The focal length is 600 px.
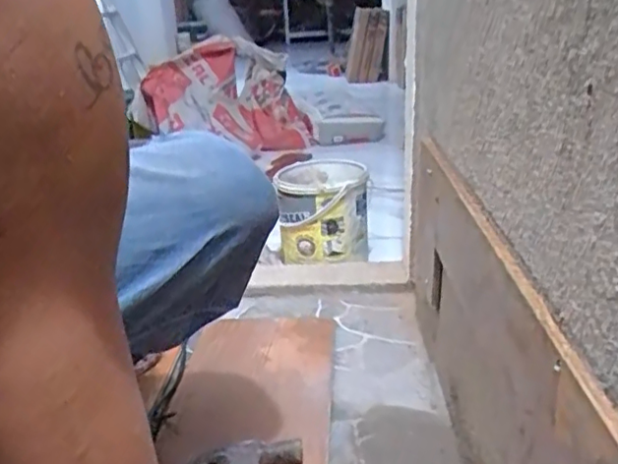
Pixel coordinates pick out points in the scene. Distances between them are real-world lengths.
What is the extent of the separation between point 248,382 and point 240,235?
32.5 centimetres

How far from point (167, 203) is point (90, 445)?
0.281 meters

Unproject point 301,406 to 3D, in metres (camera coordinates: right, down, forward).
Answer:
(-0.009, 0.212, 0.732)

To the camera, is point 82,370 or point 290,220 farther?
point 290,220

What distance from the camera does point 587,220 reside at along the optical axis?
1.047 ft

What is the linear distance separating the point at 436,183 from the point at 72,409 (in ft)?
1.891

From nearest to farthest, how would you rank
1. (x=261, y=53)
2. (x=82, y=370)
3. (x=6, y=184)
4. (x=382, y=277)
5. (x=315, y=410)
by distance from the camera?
(x=6, y=184)
(x=82, y=370)
(x=315, y=410)
(x=382, y=277)
(x=261, y=53)

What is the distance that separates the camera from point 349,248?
117.0 centimetres

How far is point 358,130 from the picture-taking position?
2505 millimetres

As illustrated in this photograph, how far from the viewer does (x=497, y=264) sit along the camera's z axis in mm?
465

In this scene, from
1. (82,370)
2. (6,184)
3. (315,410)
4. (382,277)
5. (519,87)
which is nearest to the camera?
(6,184)

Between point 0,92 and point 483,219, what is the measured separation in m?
0.425

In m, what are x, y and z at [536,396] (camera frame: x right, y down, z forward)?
(0.146, 0.105, 0.385)

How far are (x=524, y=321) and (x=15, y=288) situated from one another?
0.316m

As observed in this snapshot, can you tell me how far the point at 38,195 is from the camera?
216mm

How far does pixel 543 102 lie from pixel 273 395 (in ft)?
1.664

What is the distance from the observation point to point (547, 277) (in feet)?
1.264

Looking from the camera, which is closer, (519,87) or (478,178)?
(519,87)

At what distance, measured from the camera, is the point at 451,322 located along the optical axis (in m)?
0.710

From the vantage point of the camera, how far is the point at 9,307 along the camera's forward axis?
0.217 m

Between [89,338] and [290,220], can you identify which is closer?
[89,338]

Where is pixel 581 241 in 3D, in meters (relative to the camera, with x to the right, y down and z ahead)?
(0.149, 0.005, 0.329)

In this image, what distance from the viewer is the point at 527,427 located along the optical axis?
40.3cm
